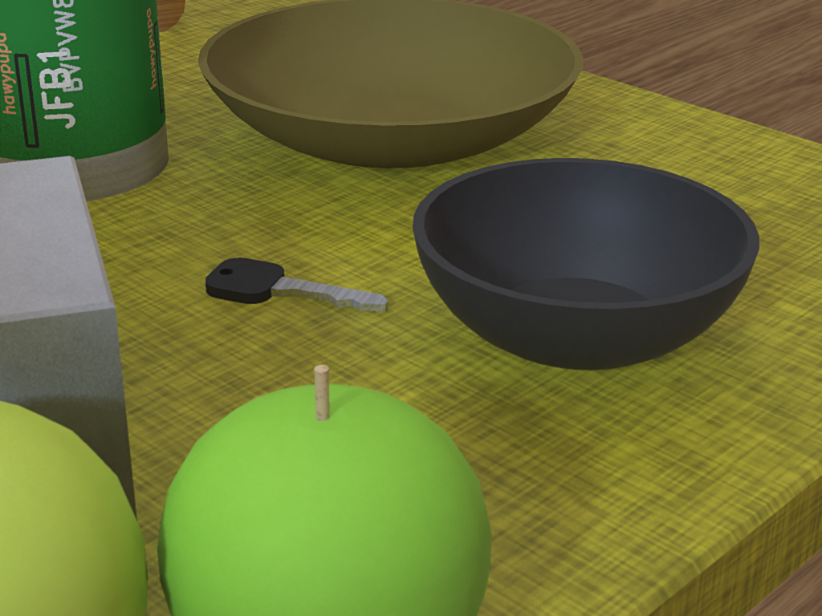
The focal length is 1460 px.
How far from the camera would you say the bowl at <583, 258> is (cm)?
42.5 cm

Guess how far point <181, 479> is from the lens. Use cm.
26.4 cm

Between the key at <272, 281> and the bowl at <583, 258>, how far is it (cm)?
9.1 cm

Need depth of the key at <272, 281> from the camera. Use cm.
42.0 cm

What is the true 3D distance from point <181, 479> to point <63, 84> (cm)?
22.6 cm

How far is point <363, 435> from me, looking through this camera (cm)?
25.7 cm

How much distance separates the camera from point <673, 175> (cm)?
41.8 cm

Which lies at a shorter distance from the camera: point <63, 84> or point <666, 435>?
Point <666, 435>

